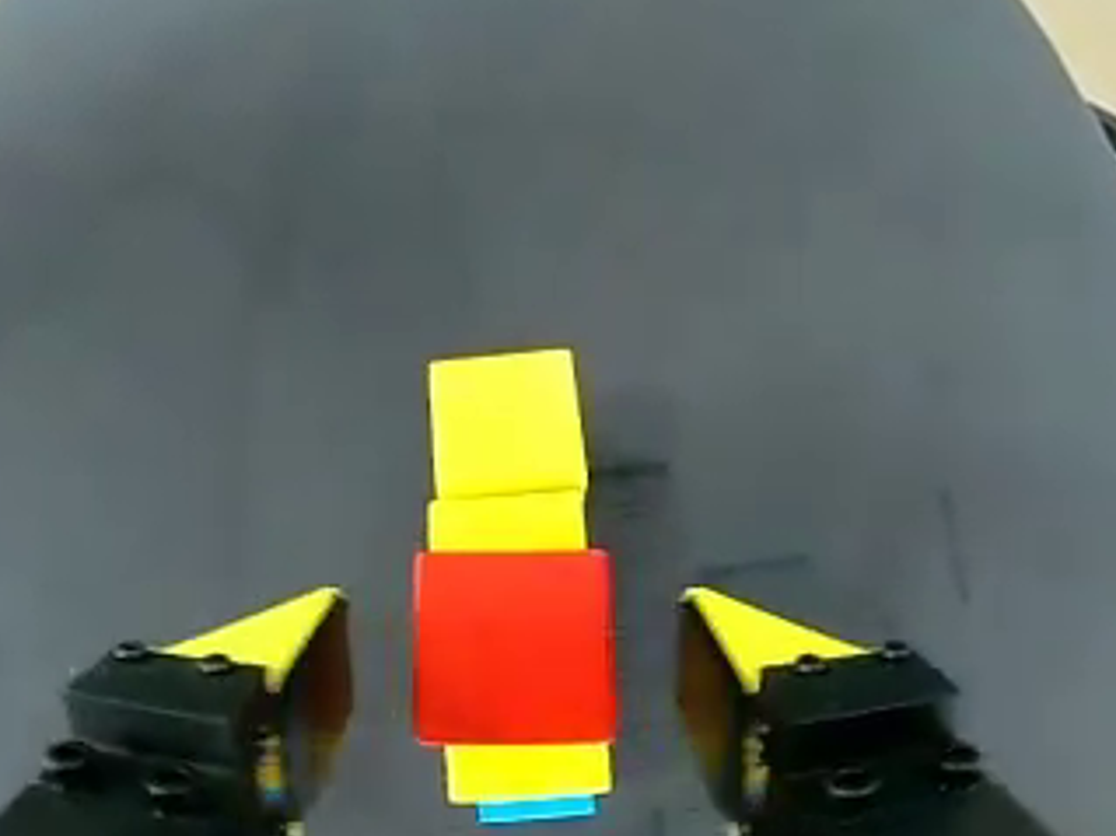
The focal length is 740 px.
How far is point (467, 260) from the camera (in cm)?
26.9
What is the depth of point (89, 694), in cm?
6.8
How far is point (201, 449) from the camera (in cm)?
23.5
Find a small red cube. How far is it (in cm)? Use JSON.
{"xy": [512, 624], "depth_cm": 12.0}
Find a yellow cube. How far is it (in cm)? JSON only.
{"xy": [505, 411], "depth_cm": 14.9}
